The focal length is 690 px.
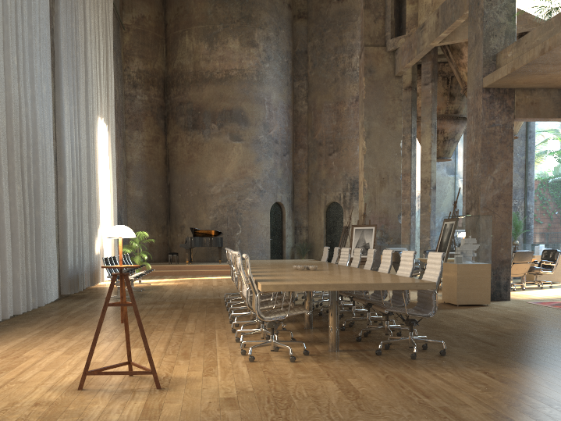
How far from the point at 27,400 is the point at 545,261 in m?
13.4

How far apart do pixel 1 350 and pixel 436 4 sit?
44.2 ft

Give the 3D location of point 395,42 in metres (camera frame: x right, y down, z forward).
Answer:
(3.11, -4.51, 19.48)

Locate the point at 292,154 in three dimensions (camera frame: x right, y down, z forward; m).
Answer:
(0.46, -2.18, 27.58)

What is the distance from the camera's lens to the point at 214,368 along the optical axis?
609 cm

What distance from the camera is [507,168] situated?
42.0 feet

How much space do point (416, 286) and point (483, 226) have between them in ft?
171

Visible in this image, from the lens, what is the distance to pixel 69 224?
46.3ft

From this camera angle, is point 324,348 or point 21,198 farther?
point 21,198

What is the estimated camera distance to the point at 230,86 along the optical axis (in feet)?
84.8

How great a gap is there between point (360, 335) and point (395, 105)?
1308 centimetres

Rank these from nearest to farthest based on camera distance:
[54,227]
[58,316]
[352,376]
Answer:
1. [352,376]
2. [58,316]
3. [54,227]

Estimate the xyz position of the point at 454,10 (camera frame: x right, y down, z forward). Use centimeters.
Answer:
(365, -416, 1518)

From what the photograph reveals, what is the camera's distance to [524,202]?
1954cm

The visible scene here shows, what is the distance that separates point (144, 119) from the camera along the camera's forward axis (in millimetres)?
26171

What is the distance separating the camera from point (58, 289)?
1361 centimetres

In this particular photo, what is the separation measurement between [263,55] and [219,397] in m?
22.5

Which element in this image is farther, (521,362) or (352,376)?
(521,362)

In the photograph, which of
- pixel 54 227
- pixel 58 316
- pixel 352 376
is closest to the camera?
pixel 352 376

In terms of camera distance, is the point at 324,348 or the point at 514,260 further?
the point at 514,260

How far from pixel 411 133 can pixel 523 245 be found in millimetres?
35590

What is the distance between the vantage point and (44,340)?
25.7 feet

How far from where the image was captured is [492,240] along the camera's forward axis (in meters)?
12.7
